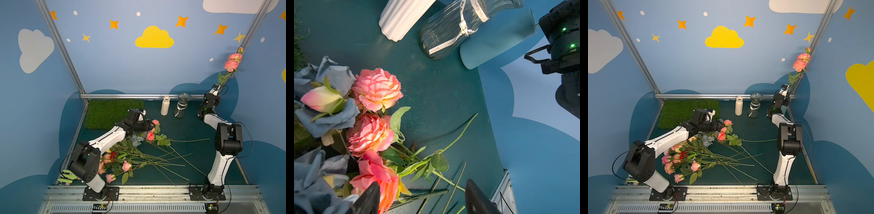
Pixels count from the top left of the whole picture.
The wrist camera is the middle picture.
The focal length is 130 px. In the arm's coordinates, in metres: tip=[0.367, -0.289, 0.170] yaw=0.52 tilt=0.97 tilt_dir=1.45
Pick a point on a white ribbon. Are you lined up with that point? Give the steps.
White ribbon: pixel (463, 25)
Going straight down, the gripper lands at: (378, 169)
Offset right in the image ≈ 0.133 m
Offset up in the image ≈ 0.248 m
Image right, in the arm's axes = (cos(yaw), sin(yaw)) = (cos(0.52), sin(0.52)) = (0.868, 0.497)
Image up, in the arm's axes = (-sin(yaw), cos(yaw)) = (-0.497, 0.868)
Move = offset right × image right + offset up × image up = 0.133 × (0.868, 0.497) + 0.248 × (-0.497, 0.868) = (-0.008, 0.281) m
Target = tip + move = (0.367, -0.289) + (-0.008, 0.281) = (0.359, -0.008) m
Length of the move = √((-0.008)² + 0.281²) = 0.281 m
Lined up (within 0.02 m)? 0.281 ≥ 0.02, so no
